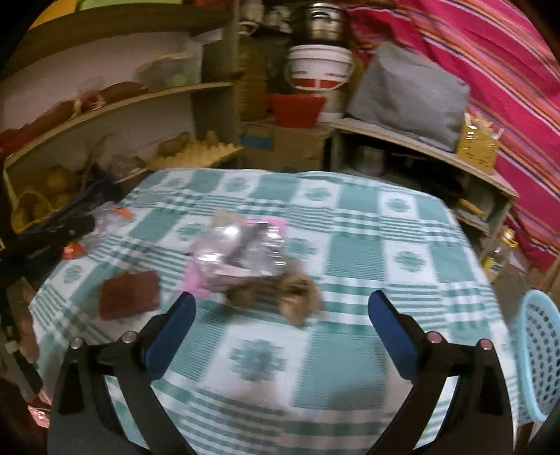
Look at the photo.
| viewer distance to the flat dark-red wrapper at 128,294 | 20.0 centimeters |
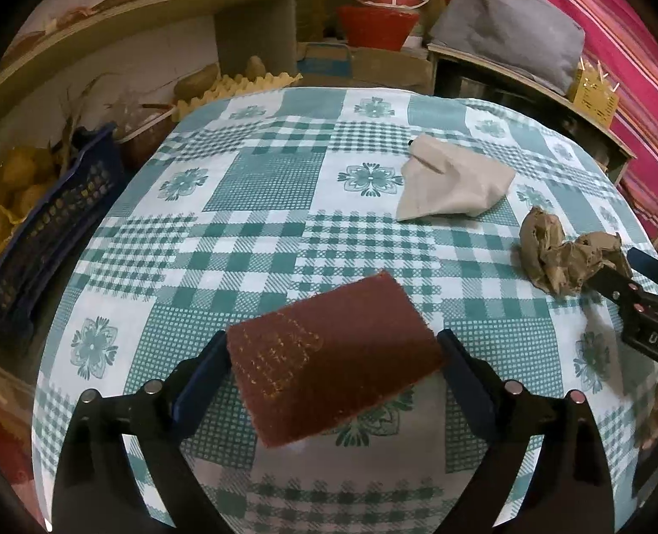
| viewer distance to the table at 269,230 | 15.7 centimeters |
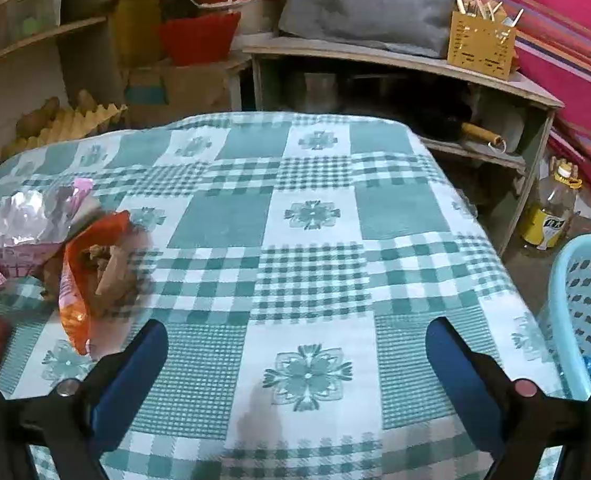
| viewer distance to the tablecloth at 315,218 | 28.2 centimeters |
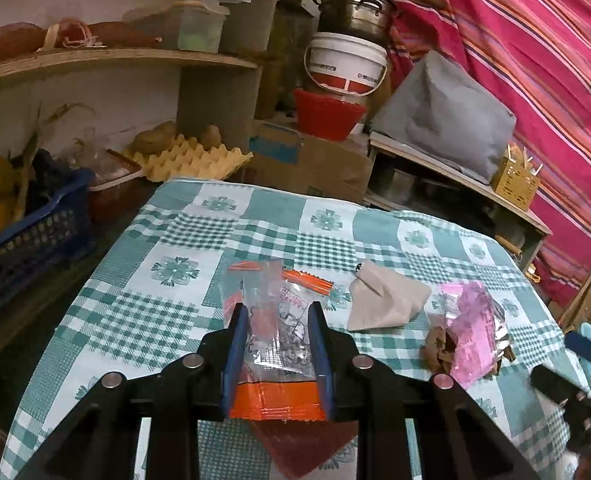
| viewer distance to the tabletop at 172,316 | 20.8 centimeters |
